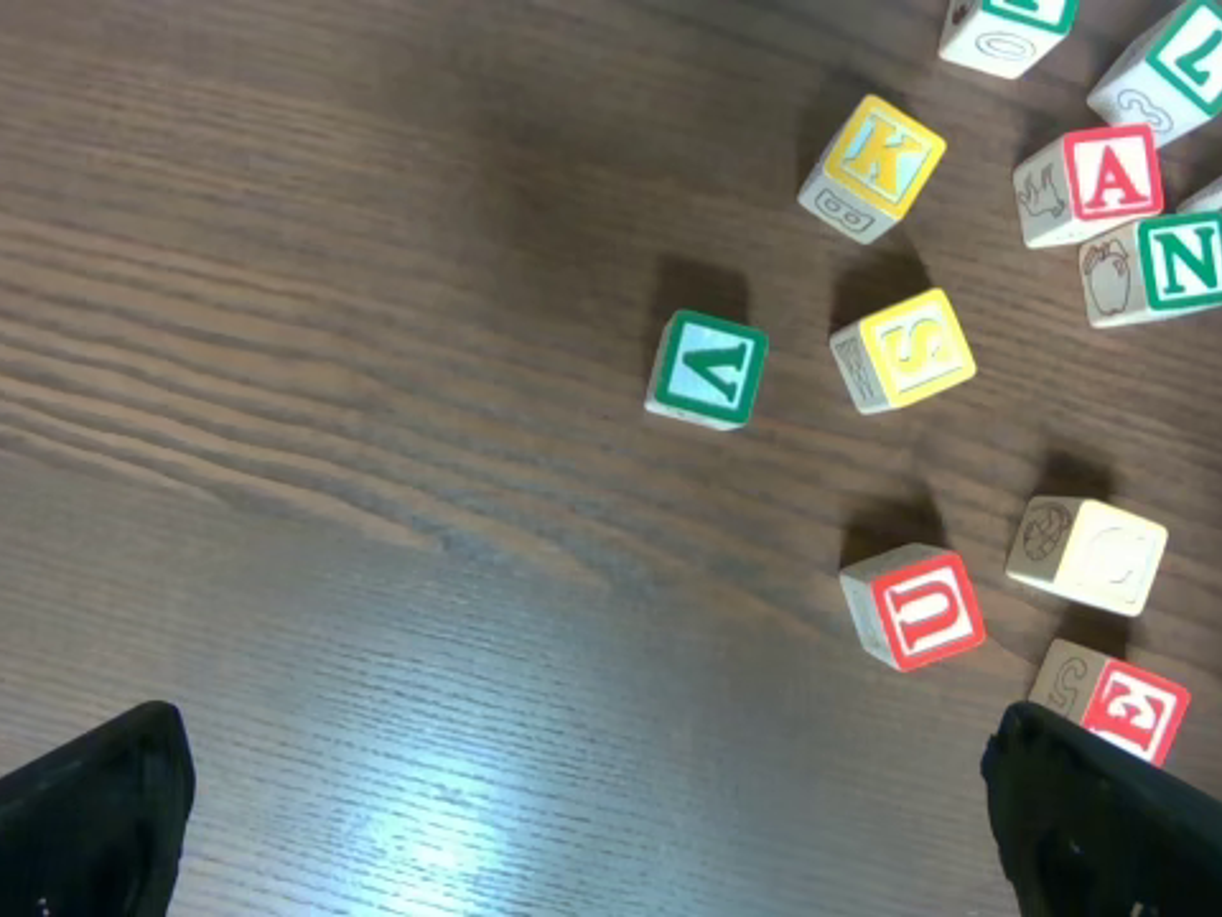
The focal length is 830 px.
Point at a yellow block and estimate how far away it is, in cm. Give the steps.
Position in the image: (884, 156)
Endpoints: (844, 132), (925, 182)
Apparent size = √((925 - 844)² + (182 - 132)²) = 95 px
True size ≈ 3.0 cm
Depth = focal length · true size / apparent size = 830 · 3.0 / 95 = 26.2 cm
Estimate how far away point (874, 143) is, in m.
0.260
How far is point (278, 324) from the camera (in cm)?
28.5
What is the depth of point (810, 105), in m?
0.291
